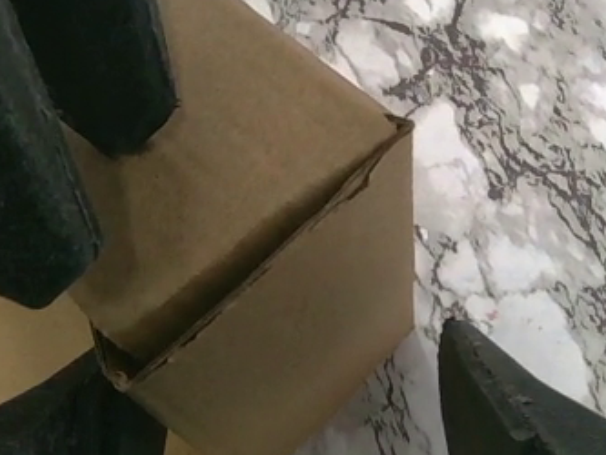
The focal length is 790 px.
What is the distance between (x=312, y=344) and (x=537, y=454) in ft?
0.195

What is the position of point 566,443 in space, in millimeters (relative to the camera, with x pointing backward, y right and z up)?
(-84, 29, -23)

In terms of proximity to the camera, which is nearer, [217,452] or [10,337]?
[217,452]

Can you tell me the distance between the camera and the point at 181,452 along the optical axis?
0.181 metres

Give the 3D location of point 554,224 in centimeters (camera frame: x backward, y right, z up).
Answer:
(-19.3, 6.2, 0.1)

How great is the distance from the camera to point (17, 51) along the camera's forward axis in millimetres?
69

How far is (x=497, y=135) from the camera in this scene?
20.6 centimetres

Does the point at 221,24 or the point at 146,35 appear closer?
the point at 146,35

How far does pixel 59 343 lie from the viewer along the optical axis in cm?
19.9

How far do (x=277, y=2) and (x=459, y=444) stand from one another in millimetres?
156

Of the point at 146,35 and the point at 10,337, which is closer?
the point at 146,35

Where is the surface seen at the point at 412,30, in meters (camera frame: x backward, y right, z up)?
(-0.226, 0.031, 0.056)

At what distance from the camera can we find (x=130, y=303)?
0.100m

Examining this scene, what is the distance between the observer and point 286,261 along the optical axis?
10.7 cm

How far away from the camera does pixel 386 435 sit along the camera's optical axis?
0.177 metres

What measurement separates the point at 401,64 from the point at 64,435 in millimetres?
157

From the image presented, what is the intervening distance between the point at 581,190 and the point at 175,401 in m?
0.126

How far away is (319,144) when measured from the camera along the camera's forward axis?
4.23 inches

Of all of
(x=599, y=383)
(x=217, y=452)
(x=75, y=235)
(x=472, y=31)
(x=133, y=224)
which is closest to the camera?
(x=75, y=235)

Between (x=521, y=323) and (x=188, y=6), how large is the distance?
0.109 m

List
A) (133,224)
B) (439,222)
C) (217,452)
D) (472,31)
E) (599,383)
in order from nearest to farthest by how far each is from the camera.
(133,224) → (217,452) → (599,383) → (439,222) → (472,31)

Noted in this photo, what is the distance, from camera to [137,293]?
0.100m

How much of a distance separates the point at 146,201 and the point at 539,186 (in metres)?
0.123
